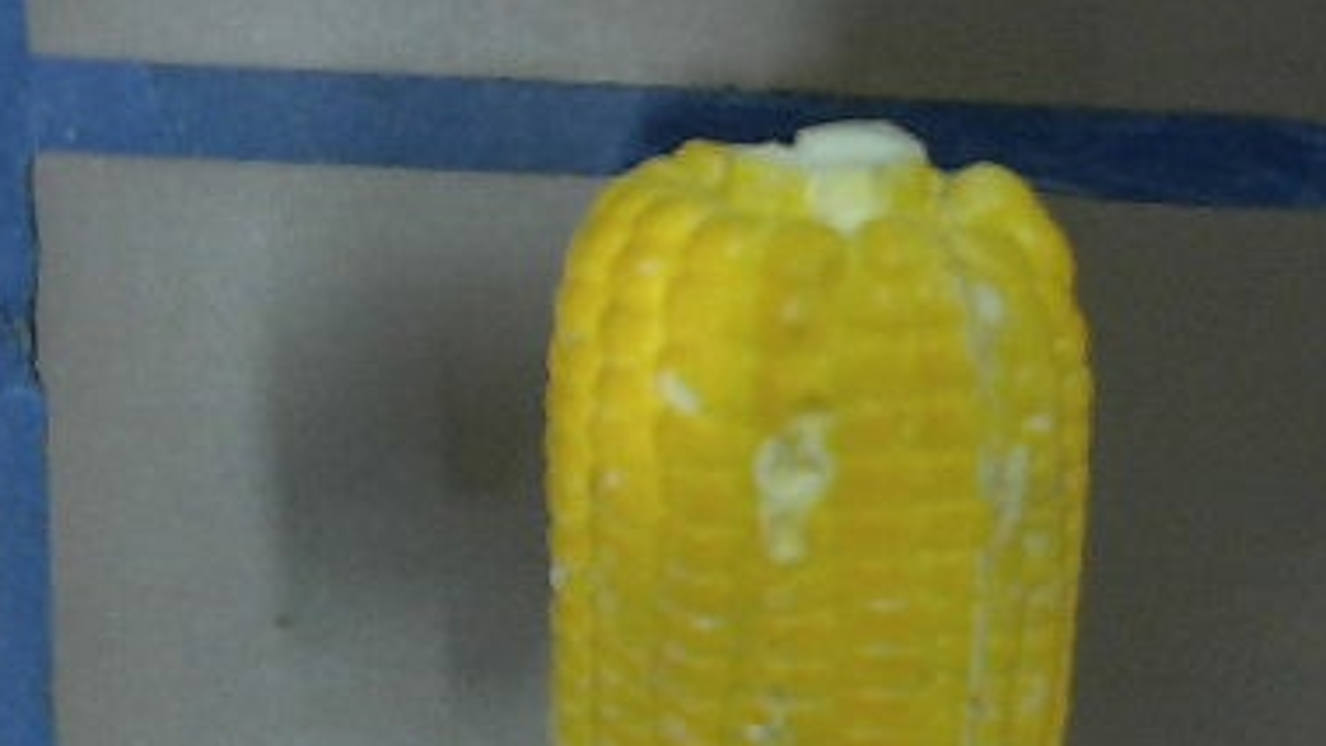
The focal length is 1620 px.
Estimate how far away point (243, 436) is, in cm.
17.9
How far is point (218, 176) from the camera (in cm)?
17.2
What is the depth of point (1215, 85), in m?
0.17
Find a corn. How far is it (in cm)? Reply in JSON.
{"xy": [820, 380], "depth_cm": 13.2}
